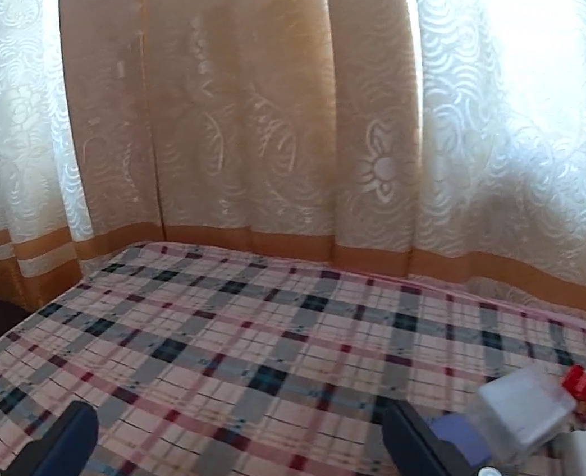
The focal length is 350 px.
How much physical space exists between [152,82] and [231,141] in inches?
4.87

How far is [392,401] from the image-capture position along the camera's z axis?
0.197 metres

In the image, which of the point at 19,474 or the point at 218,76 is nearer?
the point at 19,474

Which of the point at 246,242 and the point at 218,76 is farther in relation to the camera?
the point at 246,242

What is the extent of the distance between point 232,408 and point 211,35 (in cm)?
35.4

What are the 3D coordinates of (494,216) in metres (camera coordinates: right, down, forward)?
(0.219, -0.034, 0.329)

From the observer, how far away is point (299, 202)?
37.3cm

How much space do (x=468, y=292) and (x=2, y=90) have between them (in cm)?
69.7

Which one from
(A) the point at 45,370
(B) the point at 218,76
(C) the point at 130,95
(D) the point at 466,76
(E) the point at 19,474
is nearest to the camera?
(E) the point at 19,474

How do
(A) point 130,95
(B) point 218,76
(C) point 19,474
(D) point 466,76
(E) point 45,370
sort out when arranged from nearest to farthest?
1. (C) point 19,474
2. (E) point 45,370
3. (D) point 466,76
4. (B) point 218,76
5. (A) point 130,95

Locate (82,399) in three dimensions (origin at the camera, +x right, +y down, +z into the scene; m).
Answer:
(-0.141, 0.105, 0.180)

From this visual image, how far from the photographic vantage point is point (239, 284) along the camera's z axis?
1.100 feet

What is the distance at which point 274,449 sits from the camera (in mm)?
161

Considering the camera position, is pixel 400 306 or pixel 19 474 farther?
pixel 400 306

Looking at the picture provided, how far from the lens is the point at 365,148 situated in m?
0.318

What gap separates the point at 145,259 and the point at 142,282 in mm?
64

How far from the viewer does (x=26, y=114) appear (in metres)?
0.401

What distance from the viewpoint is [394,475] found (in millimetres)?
145

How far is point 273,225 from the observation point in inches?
15.42

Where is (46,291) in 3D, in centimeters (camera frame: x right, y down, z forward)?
(-42.3, 7.5, 47.8)

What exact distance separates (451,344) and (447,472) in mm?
213

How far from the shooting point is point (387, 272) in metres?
0.358

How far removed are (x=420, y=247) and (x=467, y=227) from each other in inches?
2.27
